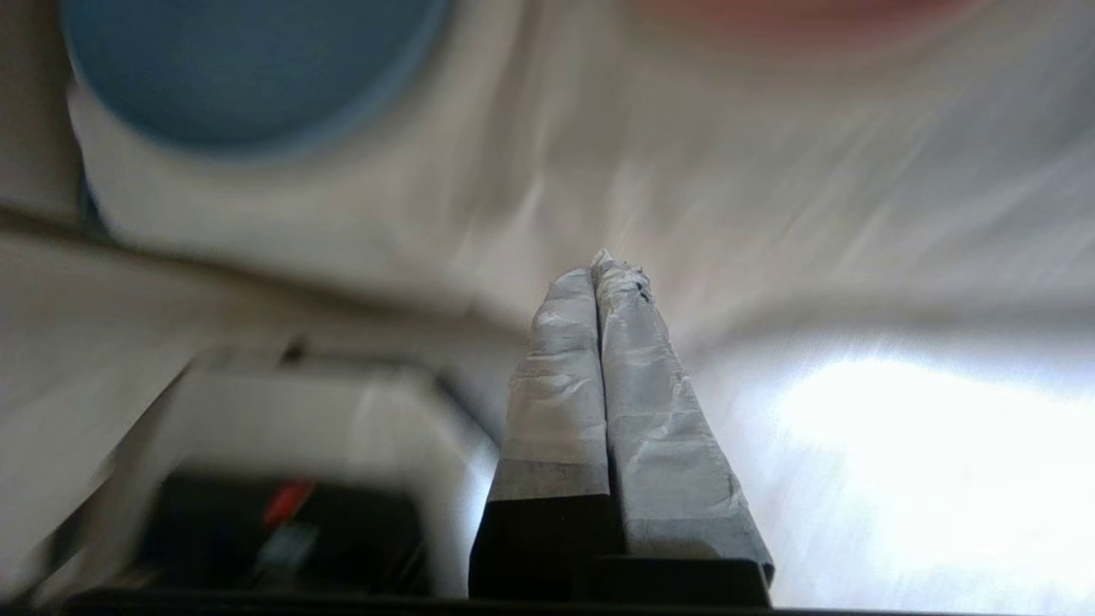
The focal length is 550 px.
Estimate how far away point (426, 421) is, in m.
0.48
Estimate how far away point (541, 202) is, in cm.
26.8
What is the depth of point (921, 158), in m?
0.23
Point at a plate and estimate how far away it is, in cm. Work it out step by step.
Position in the image: (250, 68)
Edges: (79, 79), (410, 79)
Size in pixels = 410 − 79 = 331 px
Physical size ≈ 16.2 cm
Depth = focal length × physical size ÷ size in pixels = 550 × 16.2 ÷ 331 = 26.9 cm
